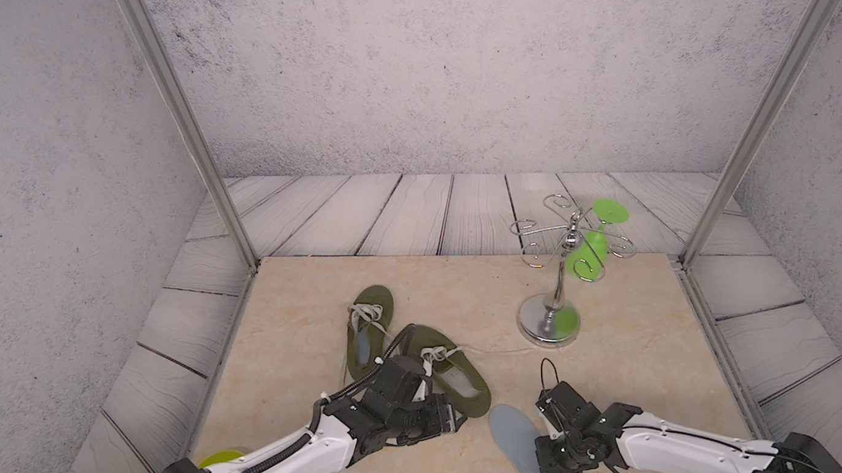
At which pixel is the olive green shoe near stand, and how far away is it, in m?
(445, 362), 0.953 m
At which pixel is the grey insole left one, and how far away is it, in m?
(515, 434), 0.922 m
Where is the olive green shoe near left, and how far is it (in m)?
(368, 317), 1.024 m
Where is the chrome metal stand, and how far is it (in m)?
(553, 318), 1.078 m
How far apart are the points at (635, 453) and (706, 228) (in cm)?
79.5
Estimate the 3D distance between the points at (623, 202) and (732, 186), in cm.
23.7
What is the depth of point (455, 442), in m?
0.91
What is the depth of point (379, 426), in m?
0.64
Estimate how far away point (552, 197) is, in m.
0.95
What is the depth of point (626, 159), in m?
1.05
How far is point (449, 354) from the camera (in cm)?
97.0
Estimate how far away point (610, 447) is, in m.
0.62
